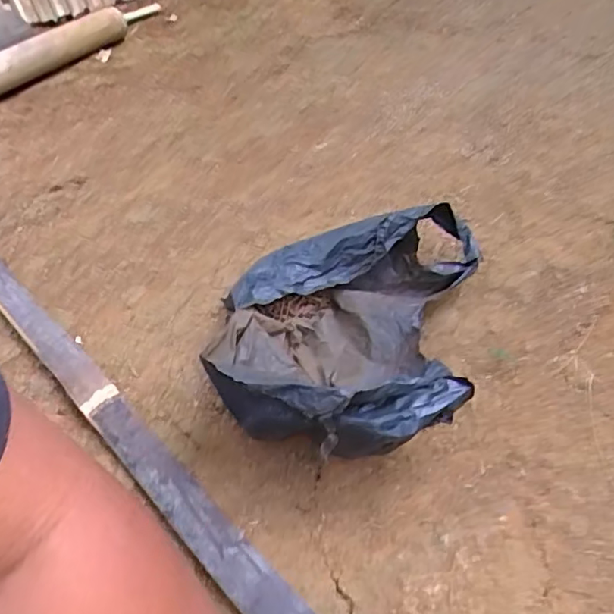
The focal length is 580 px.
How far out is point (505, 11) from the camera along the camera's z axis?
104.5 cm

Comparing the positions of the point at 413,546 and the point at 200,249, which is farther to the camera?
the point at 200,249

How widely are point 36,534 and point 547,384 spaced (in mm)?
463

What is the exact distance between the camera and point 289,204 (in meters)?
0.740

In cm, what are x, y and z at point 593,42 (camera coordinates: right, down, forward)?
(46.5, -43.0, 94.3)

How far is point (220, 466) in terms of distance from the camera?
50.5 cm

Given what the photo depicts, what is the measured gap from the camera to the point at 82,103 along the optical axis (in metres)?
1.046

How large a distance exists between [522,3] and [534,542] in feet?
3.245

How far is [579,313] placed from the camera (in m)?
0.590

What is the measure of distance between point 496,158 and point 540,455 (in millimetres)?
424

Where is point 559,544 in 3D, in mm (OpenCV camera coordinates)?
(192, 181, 442)

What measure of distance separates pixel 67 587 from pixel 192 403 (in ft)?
1.087

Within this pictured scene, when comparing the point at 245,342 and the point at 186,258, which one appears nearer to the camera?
the point at 245,342

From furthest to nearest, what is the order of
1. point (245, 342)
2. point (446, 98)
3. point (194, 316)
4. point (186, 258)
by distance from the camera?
point (446, 98) > point (186, 258) > point (194, 316) > point (245, 342)

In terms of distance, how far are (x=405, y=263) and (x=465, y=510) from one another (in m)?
0.254

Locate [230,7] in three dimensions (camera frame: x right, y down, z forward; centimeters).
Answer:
(-18.5, -71.9, 139.2)

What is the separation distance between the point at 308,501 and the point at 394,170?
1.449 ft

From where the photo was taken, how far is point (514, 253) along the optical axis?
0.637m

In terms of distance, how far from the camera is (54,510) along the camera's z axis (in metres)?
0.216

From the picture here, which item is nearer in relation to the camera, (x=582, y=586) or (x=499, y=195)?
(x=582, y=586)

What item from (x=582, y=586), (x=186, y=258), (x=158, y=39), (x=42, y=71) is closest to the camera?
(x=582, y=586)

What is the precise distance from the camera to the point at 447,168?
0.742 meters

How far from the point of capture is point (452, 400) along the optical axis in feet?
1.345
